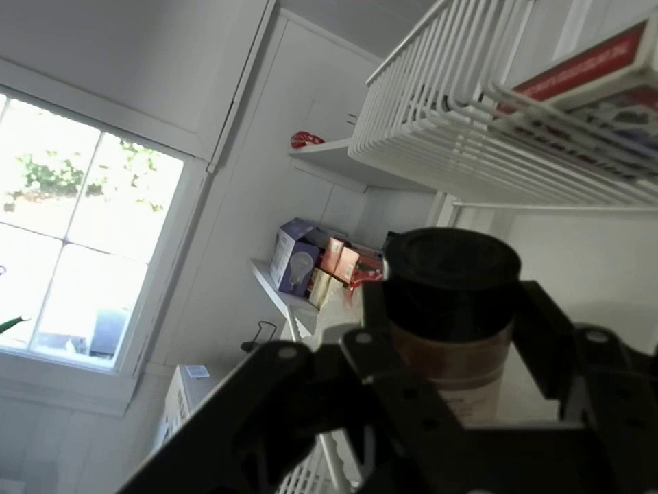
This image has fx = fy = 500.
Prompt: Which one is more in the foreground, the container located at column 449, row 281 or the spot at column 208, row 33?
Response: the container located at column 449, row 281

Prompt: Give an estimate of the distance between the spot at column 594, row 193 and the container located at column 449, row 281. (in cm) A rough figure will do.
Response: about 13 centimeters

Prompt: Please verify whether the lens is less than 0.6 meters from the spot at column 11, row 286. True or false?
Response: false

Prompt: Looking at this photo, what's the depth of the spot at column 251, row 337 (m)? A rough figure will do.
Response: about 1.54 meters

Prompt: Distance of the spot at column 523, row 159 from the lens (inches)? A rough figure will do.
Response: about 9 inches

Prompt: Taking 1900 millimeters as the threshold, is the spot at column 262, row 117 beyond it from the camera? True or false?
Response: false

